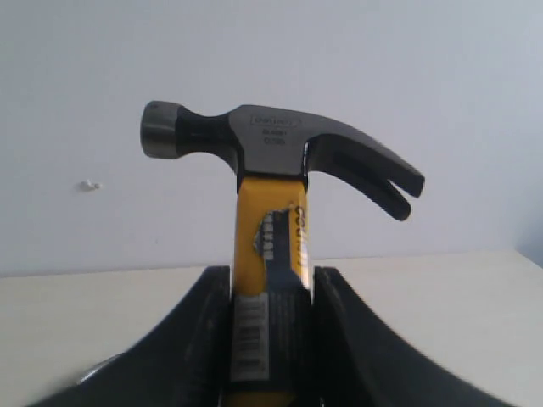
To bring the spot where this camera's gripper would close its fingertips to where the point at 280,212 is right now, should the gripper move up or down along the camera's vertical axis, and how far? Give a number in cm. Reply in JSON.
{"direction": "up", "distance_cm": 2.5}

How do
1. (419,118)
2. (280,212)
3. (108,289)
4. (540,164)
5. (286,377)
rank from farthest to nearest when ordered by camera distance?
(540,164) > (419,118) > (108,289) > (280,212) > (286,377)

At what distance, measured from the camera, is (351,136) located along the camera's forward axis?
5.64 inches

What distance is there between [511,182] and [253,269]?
0.87 m

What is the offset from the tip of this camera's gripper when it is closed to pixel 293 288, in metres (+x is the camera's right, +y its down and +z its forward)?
(0.004, -0.007, -0.021)

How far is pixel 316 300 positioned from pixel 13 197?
479 millimetres

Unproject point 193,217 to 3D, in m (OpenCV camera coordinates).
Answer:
(-0.107, 0.046, 0.582)

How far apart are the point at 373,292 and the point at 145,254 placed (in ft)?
1.18

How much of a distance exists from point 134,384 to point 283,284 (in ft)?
0.14

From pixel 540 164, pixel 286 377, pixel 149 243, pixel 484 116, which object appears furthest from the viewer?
pixel 540 164

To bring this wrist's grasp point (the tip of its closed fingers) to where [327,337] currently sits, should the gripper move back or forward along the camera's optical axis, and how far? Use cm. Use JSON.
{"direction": "back", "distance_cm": 2.7}

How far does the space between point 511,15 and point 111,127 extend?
23.22 inches

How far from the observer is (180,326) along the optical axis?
8.3 centimetres

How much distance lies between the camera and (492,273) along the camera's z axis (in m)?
0.84

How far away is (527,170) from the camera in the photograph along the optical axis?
2.720 ft

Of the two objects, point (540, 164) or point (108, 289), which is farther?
point (540, 164)

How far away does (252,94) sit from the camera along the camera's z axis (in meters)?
0.53

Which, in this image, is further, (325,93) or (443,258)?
(443,258)

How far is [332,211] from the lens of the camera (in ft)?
2.23

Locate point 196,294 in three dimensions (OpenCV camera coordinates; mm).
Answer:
(-17, 25, 96)

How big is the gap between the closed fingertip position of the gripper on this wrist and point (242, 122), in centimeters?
5.4

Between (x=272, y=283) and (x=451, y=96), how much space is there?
64.8 cm

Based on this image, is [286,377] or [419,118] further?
[419,118]

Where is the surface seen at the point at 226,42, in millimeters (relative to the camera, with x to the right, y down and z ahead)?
(-50, -164, 484)

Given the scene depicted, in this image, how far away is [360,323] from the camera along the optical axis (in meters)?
0.08

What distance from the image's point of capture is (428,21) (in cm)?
57.5

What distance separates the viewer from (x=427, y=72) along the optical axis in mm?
617
